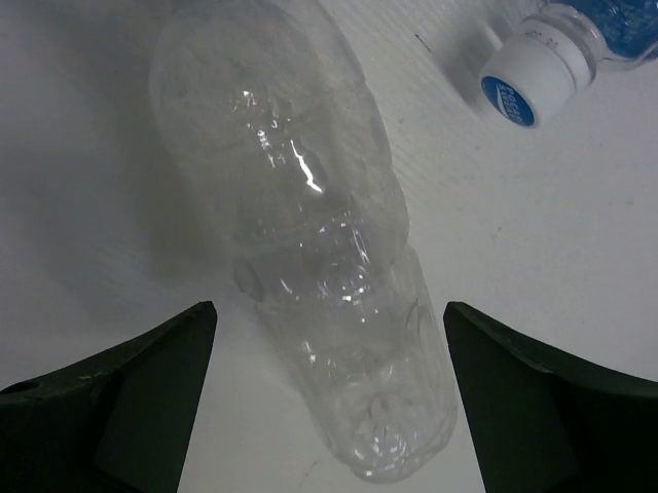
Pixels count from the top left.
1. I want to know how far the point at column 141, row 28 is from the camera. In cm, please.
Looking through the camera, the point at column 141, row 28 is about 13.3 centimeters away.
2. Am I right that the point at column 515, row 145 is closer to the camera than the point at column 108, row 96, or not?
no
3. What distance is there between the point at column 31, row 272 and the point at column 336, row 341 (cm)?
The segment joining the point at column 31, row 272 and the point at column 336, row 341 has a length of 13.1 centimeters.
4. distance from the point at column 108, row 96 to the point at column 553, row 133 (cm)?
Going straight from the point at column 108, row 96 to the point at column 553, row 133 covers 18.9 centimeters.
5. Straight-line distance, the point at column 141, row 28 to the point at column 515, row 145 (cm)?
The distance separating the point at column 141, row 28 and the point at column 515, row 145 is roughly 16.0 centimeters.
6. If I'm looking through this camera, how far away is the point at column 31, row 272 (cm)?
The distance from the camera to the point at column 31, row 272 is 15.3 centimeters.
